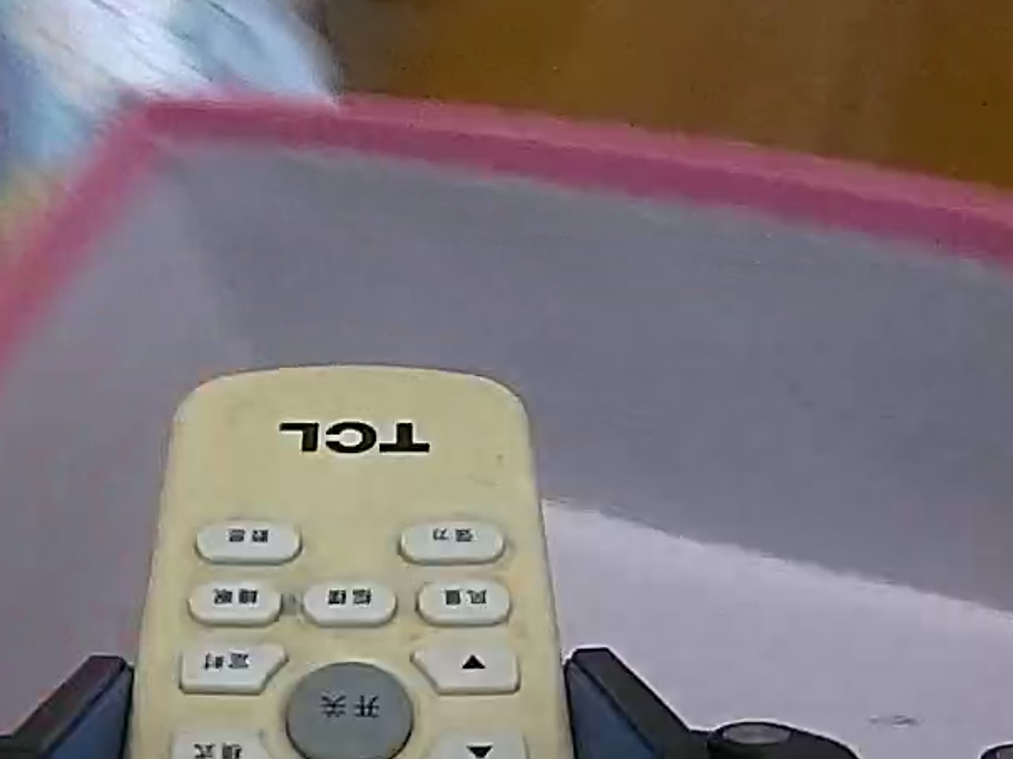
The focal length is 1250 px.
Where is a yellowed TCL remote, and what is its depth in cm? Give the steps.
Pixel: (348, 718)
Edge pixels: (134, 699), (564, 699)
Size in pixels = 564 - 134 = 430 px
Real size ~ 4.4 cm
Distance from the camera = focal length * real size / size in pixels = 1250 * 4.4 / 430 = 12.8 cm
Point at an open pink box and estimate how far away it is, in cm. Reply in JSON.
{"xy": [696, 163], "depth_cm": 18.7}
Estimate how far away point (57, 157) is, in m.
0.99
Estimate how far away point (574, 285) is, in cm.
22.1
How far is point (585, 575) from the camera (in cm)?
26.9
